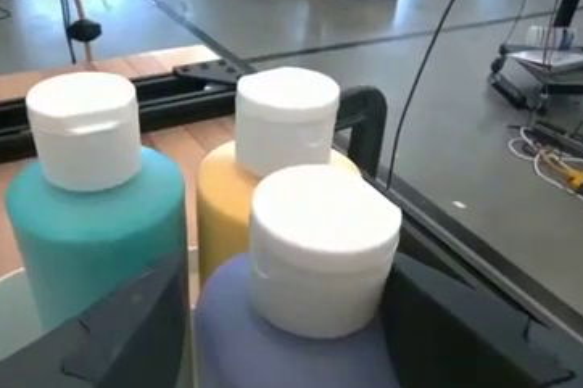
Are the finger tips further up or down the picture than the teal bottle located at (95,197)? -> down
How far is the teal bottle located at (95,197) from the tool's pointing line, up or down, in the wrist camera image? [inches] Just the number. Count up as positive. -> 0.4
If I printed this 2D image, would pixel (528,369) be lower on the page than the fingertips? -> yes
